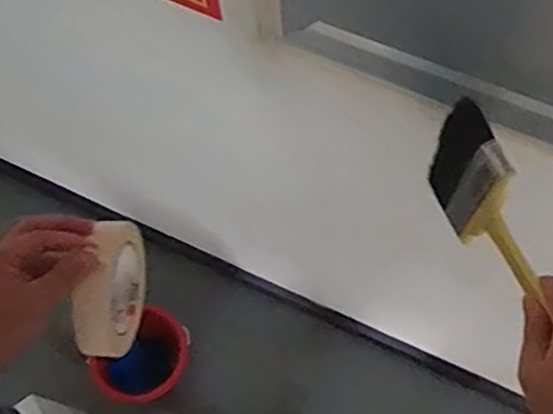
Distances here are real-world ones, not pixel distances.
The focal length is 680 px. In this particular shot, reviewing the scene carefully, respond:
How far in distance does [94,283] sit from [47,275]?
0.036m

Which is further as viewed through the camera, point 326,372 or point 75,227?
point 326,372

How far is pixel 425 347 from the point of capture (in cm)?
150.2

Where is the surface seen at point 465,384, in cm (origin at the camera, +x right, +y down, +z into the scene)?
(41.2, 38.8, 147.7)

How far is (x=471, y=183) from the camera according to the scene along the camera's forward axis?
52.2cm

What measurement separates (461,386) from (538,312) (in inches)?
42.22

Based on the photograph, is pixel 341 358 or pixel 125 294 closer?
pixel 125 294

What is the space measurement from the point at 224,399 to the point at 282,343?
188 millimetres

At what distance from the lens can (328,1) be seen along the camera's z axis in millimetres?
583

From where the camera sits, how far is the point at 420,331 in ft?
4.913

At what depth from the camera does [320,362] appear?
62.63 inches

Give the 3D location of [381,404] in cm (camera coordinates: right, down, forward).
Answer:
(24.1, 45.3, 156.3)

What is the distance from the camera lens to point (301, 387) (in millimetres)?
1600

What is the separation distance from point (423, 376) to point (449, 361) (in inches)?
3.07

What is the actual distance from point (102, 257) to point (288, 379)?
113.0 centimetres

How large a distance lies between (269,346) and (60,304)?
1.110 metres

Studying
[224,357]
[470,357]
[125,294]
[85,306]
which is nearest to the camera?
[85,306]

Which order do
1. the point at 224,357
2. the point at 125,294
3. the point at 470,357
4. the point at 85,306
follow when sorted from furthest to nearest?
the point at 224,357
the point at 470,357
the point at 125,294
the point at 85,306

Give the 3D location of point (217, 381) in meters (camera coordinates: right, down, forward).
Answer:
(-0.137, 0.406, 1.606)

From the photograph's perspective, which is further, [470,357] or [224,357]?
[224,357]

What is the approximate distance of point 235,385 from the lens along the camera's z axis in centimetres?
160.9

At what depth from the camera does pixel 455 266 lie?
4.687ft

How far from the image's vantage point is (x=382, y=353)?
1.553 m
